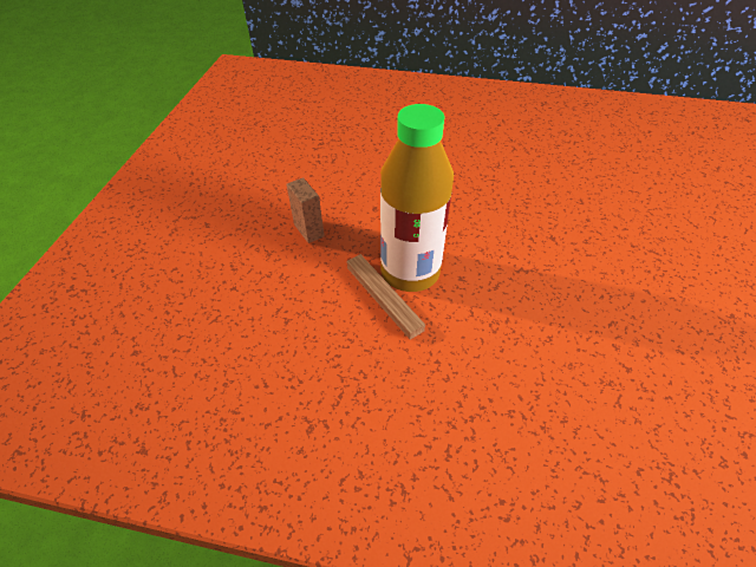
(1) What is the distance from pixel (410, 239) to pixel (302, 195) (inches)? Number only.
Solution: 4.4
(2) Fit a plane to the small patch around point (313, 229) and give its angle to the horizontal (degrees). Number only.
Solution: 90
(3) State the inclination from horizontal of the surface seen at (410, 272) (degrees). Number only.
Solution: 90
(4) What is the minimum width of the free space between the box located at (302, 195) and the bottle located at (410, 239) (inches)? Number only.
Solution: 2.4
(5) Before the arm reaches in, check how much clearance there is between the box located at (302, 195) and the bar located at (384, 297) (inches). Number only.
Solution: 1.8
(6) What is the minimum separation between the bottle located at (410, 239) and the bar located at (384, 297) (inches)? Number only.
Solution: 0.2
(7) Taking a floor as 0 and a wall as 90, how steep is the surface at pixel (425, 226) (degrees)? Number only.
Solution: 90
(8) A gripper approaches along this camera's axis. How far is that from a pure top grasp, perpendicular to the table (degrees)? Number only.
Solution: 40
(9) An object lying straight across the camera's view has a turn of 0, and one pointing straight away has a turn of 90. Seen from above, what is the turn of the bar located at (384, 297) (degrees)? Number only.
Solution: 55
